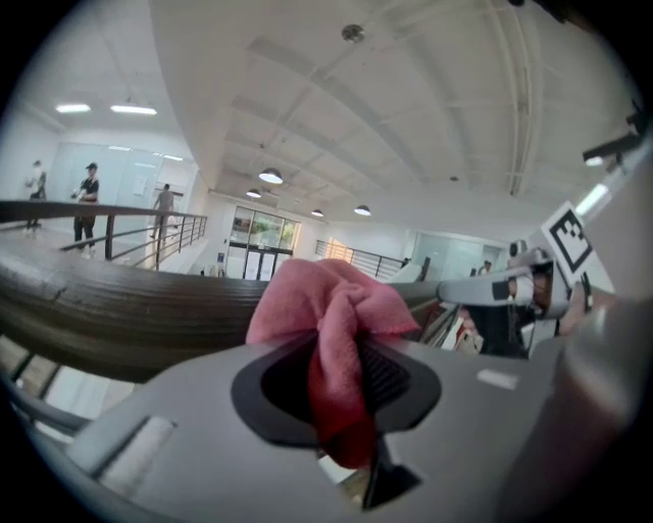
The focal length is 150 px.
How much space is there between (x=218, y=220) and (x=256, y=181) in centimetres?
241.8

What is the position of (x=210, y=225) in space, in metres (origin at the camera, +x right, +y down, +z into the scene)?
(-5.012, -1.159, 5.575)

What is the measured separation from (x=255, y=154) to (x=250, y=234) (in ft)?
12.22

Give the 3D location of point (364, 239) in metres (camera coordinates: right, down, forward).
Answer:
(1.532, -0.538, 6.275)

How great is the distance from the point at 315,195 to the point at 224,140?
4685 mm

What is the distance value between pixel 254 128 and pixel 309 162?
6.752 feet

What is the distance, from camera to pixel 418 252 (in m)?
5.88

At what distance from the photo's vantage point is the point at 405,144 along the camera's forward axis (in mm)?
2928

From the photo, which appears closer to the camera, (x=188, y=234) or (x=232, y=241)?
(x=188, y=234)

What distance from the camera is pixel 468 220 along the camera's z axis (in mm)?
3369

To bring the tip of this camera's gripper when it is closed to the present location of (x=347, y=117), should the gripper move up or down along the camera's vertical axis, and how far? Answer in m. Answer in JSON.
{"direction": "up", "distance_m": 2.884}

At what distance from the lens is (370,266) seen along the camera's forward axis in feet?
19.43

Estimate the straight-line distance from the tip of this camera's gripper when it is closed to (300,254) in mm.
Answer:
7458

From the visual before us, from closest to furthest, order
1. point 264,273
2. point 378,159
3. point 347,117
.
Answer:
point 347,117 → point 378,159 → point 264,273

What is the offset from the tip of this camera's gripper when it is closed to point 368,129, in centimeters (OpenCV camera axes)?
(89.7, -278.8, 269.7)

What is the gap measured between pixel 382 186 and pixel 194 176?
577.2 cm

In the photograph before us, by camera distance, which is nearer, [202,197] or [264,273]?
[202,197]

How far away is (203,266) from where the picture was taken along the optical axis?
561.2 centimetres

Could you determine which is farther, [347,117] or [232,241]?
[232,241]

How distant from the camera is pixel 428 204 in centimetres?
424.9

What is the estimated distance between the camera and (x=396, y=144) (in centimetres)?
303.6

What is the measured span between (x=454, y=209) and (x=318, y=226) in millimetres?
5632

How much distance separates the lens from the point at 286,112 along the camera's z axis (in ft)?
8.67

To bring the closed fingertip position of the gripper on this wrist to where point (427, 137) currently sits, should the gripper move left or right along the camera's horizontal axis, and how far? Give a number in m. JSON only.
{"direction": "right", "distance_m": 2.079}

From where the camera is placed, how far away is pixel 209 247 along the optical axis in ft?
18.72

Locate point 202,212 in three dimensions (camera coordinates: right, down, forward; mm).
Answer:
(-4860, -1526, 4876)

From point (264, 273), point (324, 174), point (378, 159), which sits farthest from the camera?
point (264, 273)
